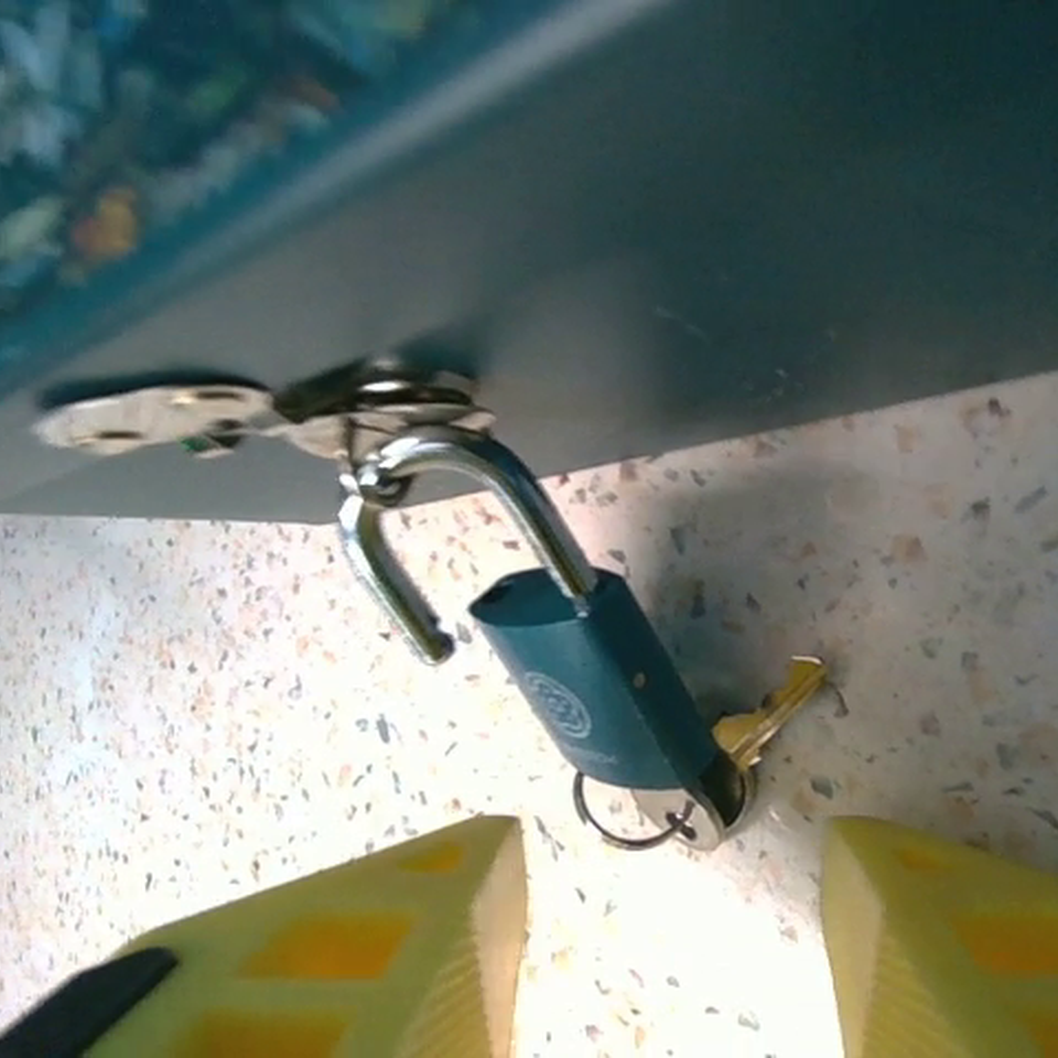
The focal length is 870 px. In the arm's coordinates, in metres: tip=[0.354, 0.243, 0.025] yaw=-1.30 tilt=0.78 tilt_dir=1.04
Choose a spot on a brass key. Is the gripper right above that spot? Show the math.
Brass key: at (783, 706)
Where the gripper would land: (732, 832)
Gap right in the picture ≈ 0.006 m
Gap up in the picture ≈ 0.015 m
Picture right, in the arm's axes = (cos(yaw), sin(yaw)) = (cos(-1.30), sin(-1.30)) = (0.267, -0.964)
Picture up, in the arm's axes = (-sin(yaw), cos(yaw)) = (0.964, 0.267)
Move = gap right * picture right + gap up * picture up = 0.006 * (0.267, -0.964) + 0.015 * (0.964, 0.267) = (0.016, -0.002) m
Target = tip + move = (0.354, 0.243) + (0.016, -0.002) = (0.370, 0.241) m
Length of the move = sqrt(0.016^2 + (-0.002)^2) = 0.016 m
Lined up (within 0.02 m)? 0.016 < 0.02, so yes
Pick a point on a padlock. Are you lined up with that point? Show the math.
Padlock: at (594, 695)
Where the gripper would land: (732, 832)
Gap right in the picture ≈ -0.008 m
Gap up in the picture ≈ 0.018 m
Picture right, in the arm's axes = (cos(yaw), sin(yaw)) = (cos(-1.30), sin(-1.30)) = (0.267, -0.964)
Picture up, in the arm's axes = (-sin(yaw), cos(yaw)) = (0.964, 0.267)
Move = gap right * picture right + gap up * picture up = -0.008 * (0.267, -0.964) + 0.018 * (0.964, 0.267) = (0.015, 0.013) m
Target = tip + move = (0.354, 0.243) + (0.015, 0.013) = (0.369, 0.256) m
Length of the move = sqrt(0.015^2 + 0.013^2) = 0.01985 m
Lined up (within 0.02 m)? 0.01985 < 0.02, so yes
